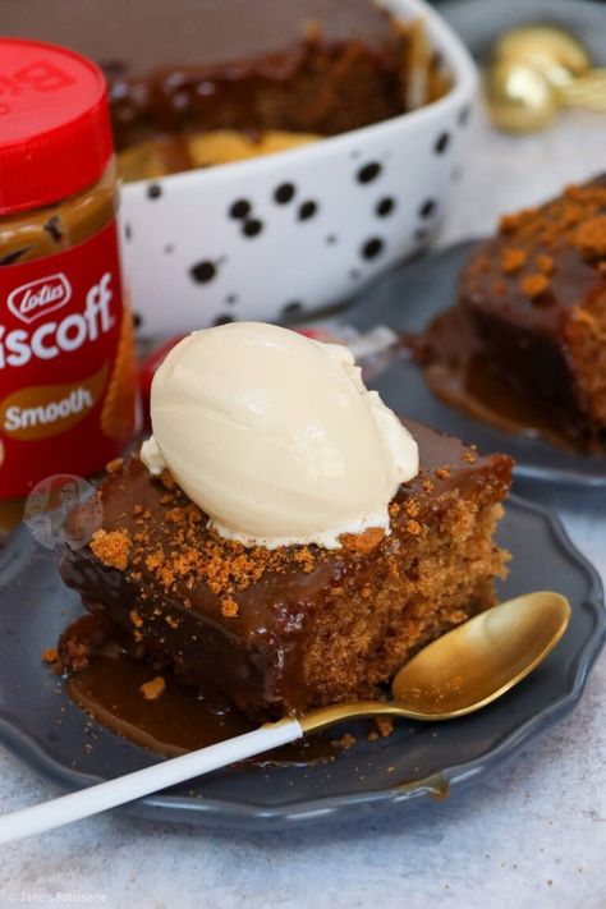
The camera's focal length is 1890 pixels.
[request] Give your best guess for how wide the scoop of ice cream at pixel (276, 435) is. No need to be exact. Spell it out.
[reply] five centimetres
[request] Quick one: depth of the scoop of ice cream at pixel (276, 435)? No need to be exact. Spell it out.
[reply] forty-four centimetres
